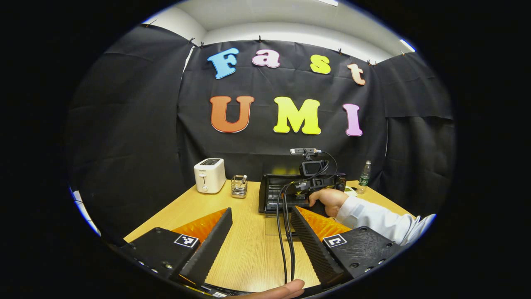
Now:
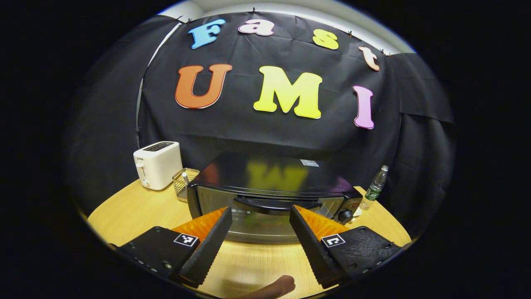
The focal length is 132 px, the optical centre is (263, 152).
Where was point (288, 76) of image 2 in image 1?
[295, 104]
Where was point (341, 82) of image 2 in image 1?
[334, 102]
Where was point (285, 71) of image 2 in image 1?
[293, 100]
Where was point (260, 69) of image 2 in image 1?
[275, 99]
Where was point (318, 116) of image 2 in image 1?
[319, 132]
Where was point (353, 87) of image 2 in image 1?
[343, 105]
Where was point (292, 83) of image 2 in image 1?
[298, 109]
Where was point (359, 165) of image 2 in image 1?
[354, 164]
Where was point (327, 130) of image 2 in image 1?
[327, 141]
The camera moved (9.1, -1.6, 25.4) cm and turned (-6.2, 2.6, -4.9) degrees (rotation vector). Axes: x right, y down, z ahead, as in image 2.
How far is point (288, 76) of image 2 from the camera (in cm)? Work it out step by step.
In image 1: (295, 104)
Lens distortion: too large to triangulate
Depth by eye ≈ 54.6 cm
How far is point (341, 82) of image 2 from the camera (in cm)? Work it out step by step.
In image 1: (334, 102)
Lens distortion: too large to triangulate
Depth by eye ≈ 54.2 cm
